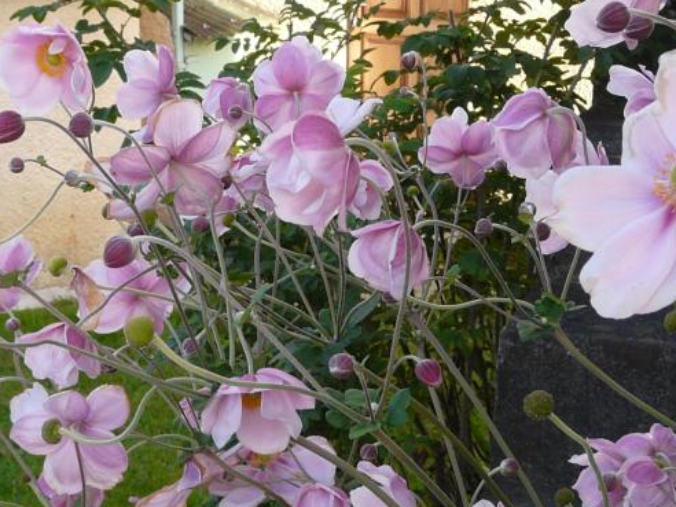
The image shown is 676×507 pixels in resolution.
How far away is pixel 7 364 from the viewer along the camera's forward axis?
4.58 metres

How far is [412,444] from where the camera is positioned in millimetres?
2412

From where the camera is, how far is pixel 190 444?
51.2 inches

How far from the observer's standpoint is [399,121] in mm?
2825

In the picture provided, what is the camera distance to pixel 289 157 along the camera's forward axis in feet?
4.07

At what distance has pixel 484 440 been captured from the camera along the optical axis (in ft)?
9.55

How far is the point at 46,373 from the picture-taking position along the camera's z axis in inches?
52.4

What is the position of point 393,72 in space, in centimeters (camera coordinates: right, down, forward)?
(11, -36, 283)

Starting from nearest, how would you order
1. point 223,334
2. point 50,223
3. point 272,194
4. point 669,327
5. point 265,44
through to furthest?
point 669,327 < point 272,194 < point 223,334 < point 265,44 < point 50,223

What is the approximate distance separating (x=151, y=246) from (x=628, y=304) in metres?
0.79

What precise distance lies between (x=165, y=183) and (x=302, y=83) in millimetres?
170

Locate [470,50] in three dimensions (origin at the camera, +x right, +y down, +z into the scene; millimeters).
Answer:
(269, -412, 2843)

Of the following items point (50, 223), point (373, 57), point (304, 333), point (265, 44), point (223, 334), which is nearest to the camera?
point (304, 333)

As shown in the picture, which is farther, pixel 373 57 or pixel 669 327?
pixel 373 57

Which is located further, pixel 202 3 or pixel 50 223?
pixel 202 3

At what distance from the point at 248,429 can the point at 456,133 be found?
0.39 meters

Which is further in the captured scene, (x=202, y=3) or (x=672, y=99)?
(x=202, y=3)

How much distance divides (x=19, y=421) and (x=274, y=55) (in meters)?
0.44

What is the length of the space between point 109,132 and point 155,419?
66.5 inches

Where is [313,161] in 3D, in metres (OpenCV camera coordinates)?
(-0.02, -0.08, 1.20)

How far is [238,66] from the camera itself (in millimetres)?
2745

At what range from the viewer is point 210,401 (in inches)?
46.5

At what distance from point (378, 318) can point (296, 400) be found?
0.91 meters
